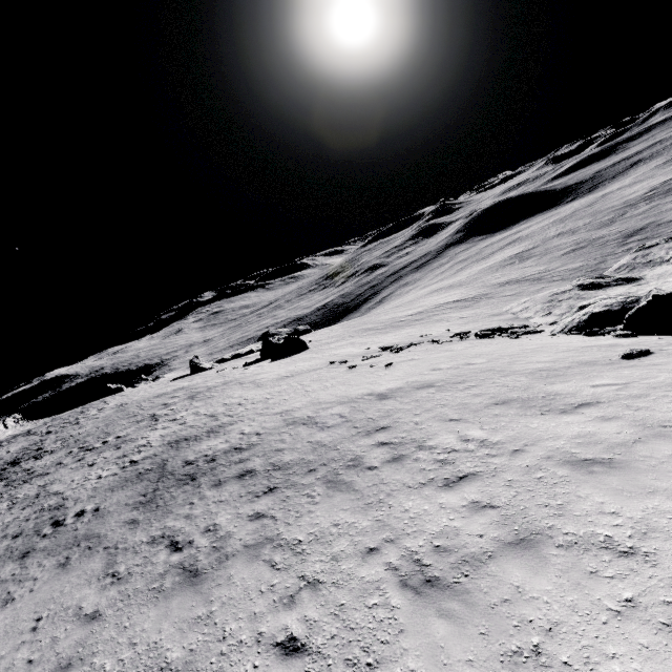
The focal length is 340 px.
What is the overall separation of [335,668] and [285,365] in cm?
2728

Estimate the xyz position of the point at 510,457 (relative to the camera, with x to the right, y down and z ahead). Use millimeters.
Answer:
(4091, 2838, 7863)

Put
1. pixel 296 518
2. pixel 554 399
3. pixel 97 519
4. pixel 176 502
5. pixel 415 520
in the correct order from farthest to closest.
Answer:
pixel 97 519 > pixel 176 502 > pixel 554 399 > pixel 296 518 > pixel 415 520

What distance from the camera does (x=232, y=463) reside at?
43.2ft

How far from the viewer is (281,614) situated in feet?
19.8

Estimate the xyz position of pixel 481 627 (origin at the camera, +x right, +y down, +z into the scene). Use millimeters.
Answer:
(1997, 4001, 4613)

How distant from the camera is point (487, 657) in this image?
4.25m

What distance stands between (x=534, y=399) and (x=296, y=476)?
25.5 feet

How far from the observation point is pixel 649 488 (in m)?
5.75

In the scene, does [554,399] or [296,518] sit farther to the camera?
[554,399]

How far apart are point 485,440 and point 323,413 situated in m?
7.54

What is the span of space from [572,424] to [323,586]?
22.6ft

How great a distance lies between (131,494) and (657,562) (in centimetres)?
1628

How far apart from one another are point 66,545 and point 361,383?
13.4 metres

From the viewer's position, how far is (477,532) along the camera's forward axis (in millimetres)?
6125

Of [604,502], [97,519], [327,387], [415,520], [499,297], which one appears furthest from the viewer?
[499,297]

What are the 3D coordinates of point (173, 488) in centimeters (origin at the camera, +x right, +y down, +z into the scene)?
(-625, 589, 1295)

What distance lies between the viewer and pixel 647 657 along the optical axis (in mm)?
3637

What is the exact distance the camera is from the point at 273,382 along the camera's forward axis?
24188 millimetres

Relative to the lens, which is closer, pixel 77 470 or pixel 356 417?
pixel 356 417

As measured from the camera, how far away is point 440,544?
6176 millimetres

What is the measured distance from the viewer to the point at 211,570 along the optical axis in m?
7.86

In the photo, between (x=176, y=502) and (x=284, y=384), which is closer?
(x=176, y=502)
